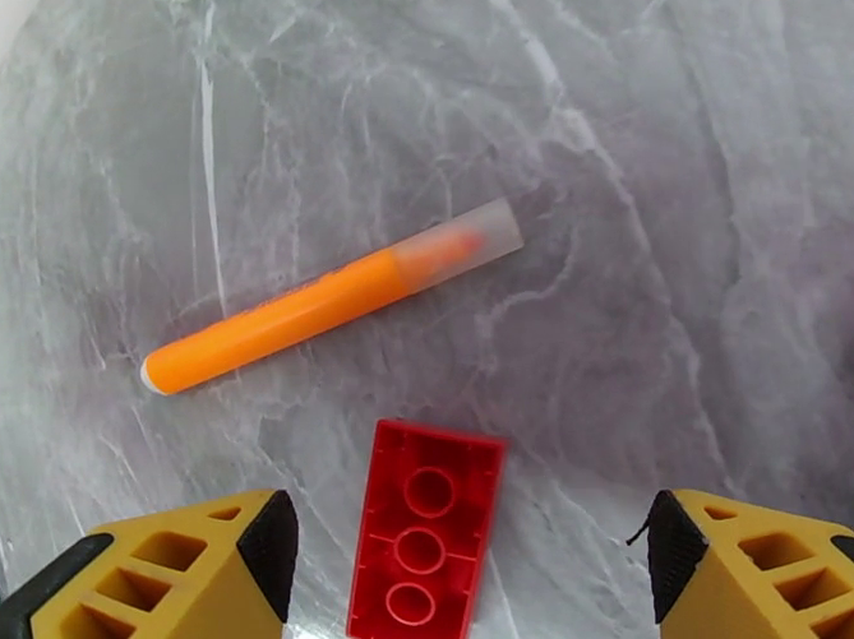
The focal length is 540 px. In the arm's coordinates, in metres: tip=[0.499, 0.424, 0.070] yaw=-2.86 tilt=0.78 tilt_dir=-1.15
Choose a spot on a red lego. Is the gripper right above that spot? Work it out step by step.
Red lego: pixel (433, 478)
Going straight down, the gripper lands at: (496, 495)
Gap right in the image ≈ -0.016 m
Gap up in the image ≈ 0.003 m
Image right, in the arm's axes = (cos(yaw), sin(yaw)) = (cos(-2.86), sin(-2.86)) = (-0.961, -0.278)
Image up, in the arm's axes = (-sin(yaw), cos(yaw)) = (0.278, -0.961)
Move = gap right × image right + gap up × image up = -0.016 × (-0.961, -0.278) + 0.003 × (0.278, -0.961) = (0.016, 0.002) m
Target = tip + move = (0.499, 0.424) + (0.016, 0.002) = (0.515, 0.426) m
Length of the move = √(0.016² + 0.002²) = 0.016 m
Lined up (within 0.02 m)? 0.016 < 0.02, so yes
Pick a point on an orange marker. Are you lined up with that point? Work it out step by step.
Orange marker: pixel (479, 236)
Going straight down, the gripper lands at: (496, 495)
Gap right in the image ≈ -0.004 m
Gap up in the image ≈ 0.069 m
Image right, in the arm's axes = (cos(yaw), sin(yaw)) = (cos(-2.86), sin(-2.86)) = (-0.961, -0.278)
Image up, in the arm's axes = (-sin(yaw), cos(yaw)) = (0.278, -0.961)
Move = gap right × image right + gap up × image up = -0.004 × (-0.961, -0.278) + 0.069 × (0.278, -0.961) = (0.023, -0.065) m
Target = tip + move = (0.499, 0.424) + (0.023, -0.065) = (0.522, 0.359) m
Length of the move = √(0.023² + (-0.065)²) = 0.069 m
Lined up (within 0.02 m)? 0.069 ≥ 0.02, so no
